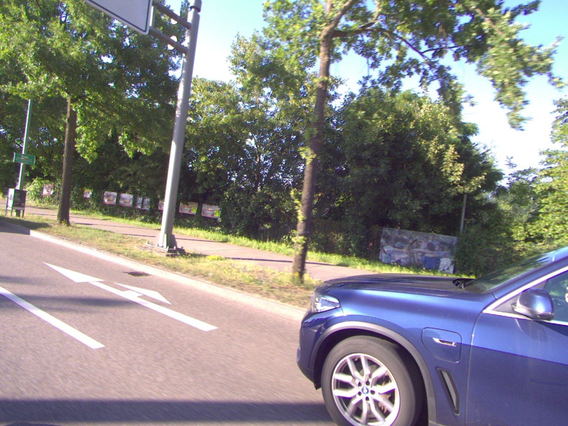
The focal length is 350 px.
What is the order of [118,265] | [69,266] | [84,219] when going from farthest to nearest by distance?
[84,219] → [118,265] → [69,266]

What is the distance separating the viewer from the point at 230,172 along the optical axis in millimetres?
24134

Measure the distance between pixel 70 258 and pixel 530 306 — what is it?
922 cm

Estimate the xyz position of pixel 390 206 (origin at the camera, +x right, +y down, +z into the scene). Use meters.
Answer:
(5.15, -0.28, 16.82)

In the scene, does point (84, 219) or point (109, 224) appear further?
point (84, 219)

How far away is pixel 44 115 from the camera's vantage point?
19.2 m

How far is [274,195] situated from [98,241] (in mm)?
8479

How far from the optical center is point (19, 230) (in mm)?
12206

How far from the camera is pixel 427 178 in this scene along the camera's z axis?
57.8 feet

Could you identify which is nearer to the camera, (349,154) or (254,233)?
(349,154)

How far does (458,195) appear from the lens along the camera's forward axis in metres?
16.2

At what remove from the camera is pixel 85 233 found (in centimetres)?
1276

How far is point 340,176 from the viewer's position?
1714 centimetres

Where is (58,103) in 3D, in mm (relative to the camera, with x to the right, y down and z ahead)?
(-13245, -6167, 20979)

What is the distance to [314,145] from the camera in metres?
7.42

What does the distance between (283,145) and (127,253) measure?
10564 mm

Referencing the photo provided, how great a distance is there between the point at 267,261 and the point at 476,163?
37.3 feet

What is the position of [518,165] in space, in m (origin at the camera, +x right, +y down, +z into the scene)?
(12.20, -2.36, 18.08)

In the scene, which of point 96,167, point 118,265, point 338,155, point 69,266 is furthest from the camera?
point 96,167

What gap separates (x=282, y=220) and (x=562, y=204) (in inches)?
501

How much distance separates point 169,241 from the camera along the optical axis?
1051cm

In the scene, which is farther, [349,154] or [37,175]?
[37,175]

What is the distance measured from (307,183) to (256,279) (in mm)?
2304
